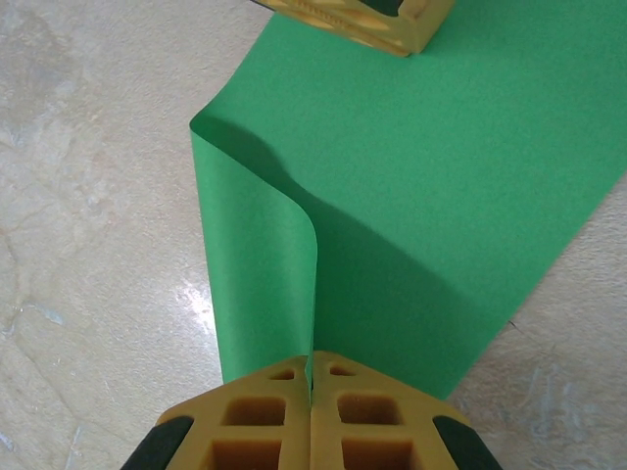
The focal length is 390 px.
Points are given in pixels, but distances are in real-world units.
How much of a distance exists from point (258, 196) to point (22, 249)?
9.9cm

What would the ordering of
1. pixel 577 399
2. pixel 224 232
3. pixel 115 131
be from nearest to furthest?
pixel 577 399 < pixel 224 232 < pixel 115 131

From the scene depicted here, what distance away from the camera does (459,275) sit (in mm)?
90

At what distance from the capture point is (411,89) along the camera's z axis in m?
0.098

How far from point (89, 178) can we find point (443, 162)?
11.5 cm

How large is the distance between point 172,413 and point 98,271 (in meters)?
0.080

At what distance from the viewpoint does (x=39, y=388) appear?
0.131 m

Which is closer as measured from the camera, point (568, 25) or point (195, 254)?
point (568, 25)

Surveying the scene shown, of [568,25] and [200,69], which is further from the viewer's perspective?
[200,69]

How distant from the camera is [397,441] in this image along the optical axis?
5.9 centimetres

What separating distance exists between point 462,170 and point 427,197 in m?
0.010

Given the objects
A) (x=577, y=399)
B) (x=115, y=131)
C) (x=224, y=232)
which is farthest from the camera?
(x=115, y=131)

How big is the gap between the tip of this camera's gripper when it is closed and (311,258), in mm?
28

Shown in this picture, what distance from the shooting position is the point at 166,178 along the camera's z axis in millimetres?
121

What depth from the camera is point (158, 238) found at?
12.0 cm

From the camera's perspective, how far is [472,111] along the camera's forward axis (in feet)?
0.302

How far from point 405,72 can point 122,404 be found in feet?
0.417

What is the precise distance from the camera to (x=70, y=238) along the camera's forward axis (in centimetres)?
13.2

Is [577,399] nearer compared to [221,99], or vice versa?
[577,399]

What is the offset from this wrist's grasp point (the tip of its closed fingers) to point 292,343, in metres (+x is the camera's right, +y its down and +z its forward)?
(-0.006, -0.005, 0.006)

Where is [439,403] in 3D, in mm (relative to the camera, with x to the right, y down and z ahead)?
(23, 30, 67)

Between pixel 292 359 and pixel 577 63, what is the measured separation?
0.092 meters

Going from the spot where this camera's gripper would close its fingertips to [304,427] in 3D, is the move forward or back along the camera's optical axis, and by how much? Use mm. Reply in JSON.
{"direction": "back", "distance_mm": 33}

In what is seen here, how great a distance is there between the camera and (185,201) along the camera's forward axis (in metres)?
0.118

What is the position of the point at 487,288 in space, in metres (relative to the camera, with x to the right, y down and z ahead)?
(0.040, 0.013, 0.088)

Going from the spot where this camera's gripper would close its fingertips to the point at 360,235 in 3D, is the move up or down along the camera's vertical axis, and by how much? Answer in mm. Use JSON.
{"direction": "up", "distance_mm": 33}

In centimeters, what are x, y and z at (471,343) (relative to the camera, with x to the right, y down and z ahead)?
(3.7, 2.5, 8.8)
